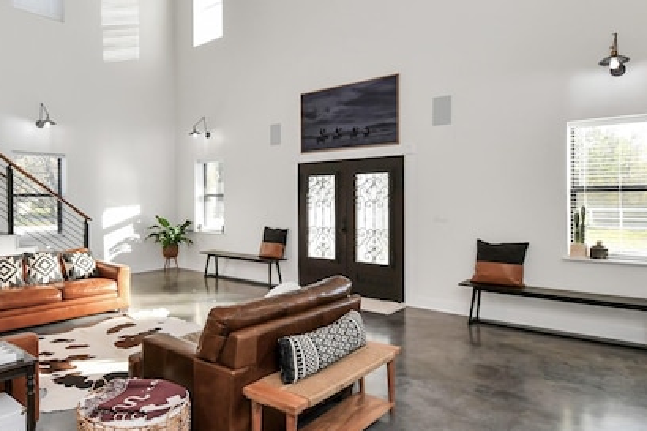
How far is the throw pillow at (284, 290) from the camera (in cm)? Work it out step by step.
Edge pixels: (263, 296), (300, 287)
Physical span ≈ 25.3 cm
Span in the image = √((300 - 263)² + (296 - 287)²) = 38 px
Focal length ≈ 470 px
Depth = focal length · physical span / span in the image = 470 · 25.3 / 38 = 312.9 cm
